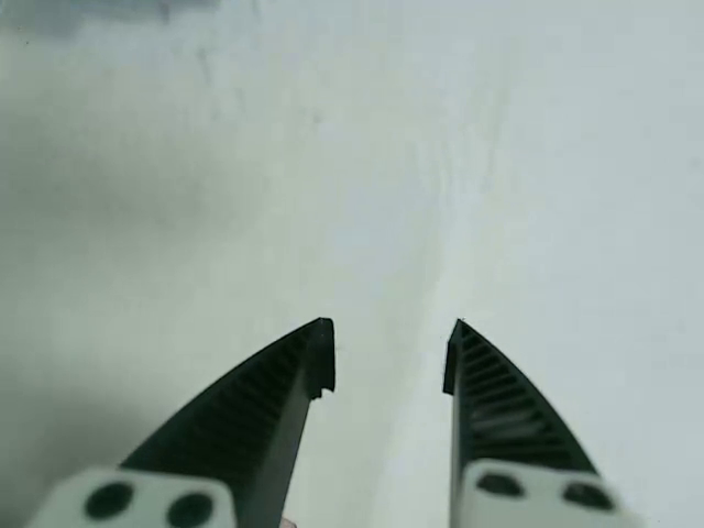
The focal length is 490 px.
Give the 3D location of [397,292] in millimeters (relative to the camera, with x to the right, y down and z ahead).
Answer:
(17, 14, 243)

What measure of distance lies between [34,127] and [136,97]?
4.4cm

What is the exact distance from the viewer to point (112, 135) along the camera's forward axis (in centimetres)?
22.0

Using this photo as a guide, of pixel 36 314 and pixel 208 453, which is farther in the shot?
pixel 36 314

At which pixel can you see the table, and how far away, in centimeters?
(527, 164), 26.3 centimeters

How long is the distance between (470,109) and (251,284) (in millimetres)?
142

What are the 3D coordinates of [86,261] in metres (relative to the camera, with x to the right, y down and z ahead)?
(-0.120, -0.001, 0.215)

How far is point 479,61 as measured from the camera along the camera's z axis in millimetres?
260

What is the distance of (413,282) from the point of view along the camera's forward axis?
0.24m

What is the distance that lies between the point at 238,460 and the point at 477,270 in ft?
0.62

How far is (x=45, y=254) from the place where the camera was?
212 millimetres

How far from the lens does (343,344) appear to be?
0.24 metres

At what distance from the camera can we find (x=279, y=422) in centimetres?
9.6

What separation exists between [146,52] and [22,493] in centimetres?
19.7

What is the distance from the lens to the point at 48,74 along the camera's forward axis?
21.7 centimetres

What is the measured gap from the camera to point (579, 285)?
10.45 inches

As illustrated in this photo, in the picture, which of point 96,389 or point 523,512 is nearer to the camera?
point 523,512

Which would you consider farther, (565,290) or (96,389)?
(565,290)
